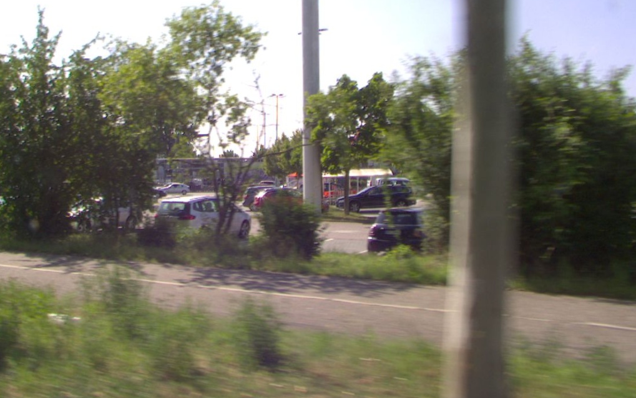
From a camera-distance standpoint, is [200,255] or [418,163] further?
[200,255]

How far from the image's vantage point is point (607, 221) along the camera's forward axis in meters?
9.95

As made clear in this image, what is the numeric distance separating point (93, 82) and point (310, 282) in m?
7.08

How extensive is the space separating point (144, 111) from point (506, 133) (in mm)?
9490

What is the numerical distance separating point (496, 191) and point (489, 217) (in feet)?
0.44

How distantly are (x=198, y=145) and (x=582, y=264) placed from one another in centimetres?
995

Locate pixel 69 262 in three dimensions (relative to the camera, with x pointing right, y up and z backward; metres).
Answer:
(-4.58, -1.13, -10.80)

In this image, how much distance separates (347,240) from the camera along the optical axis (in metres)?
23.1

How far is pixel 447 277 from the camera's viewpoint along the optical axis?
943cm

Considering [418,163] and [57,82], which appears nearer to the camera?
[418,163]

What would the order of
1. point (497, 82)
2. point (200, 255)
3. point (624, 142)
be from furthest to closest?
point (200, 255) > point (624, 142) > point (497, 82)

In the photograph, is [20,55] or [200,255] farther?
[20,55]

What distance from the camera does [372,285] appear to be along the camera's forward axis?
30.0ft

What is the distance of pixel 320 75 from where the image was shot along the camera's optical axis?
32.1 metres

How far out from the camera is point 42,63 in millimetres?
14275

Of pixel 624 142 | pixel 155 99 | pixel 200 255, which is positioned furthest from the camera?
pixel 155 99

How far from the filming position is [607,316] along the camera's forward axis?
739 centimetres

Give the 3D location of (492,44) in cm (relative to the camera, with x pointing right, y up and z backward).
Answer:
(83, 72, -312)

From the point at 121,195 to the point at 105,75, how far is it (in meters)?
2.95

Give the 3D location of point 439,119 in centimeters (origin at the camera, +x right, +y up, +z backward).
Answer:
(196, 128, -1060)

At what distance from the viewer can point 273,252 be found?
37.7 ft

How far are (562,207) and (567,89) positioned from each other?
216 centimetres

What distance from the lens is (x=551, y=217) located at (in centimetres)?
903
